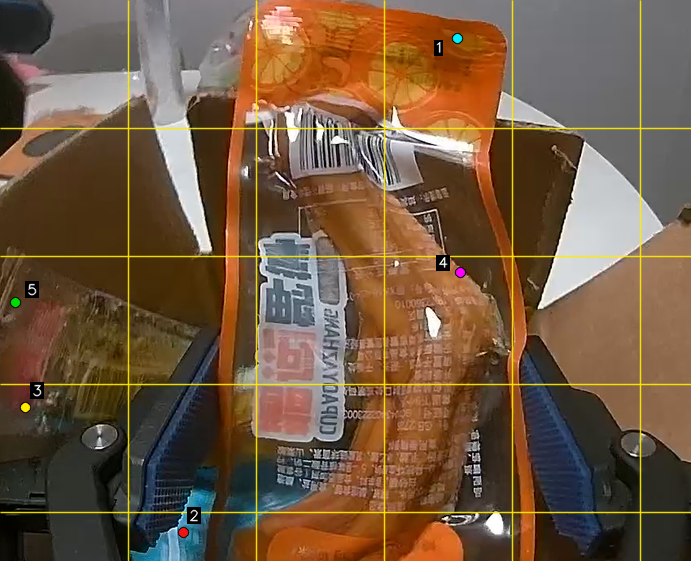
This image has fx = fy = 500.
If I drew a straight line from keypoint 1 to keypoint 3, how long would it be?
15.9 cm
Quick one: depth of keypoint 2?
12.3 cm
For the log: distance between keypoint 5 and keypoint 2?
7.7 cm
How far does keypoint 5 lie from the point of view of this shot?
11.2 cm
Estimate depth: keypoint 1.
12.8 cm
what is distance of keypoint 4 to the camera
11.5 cm
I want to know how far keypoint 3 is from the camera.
11.2 cm
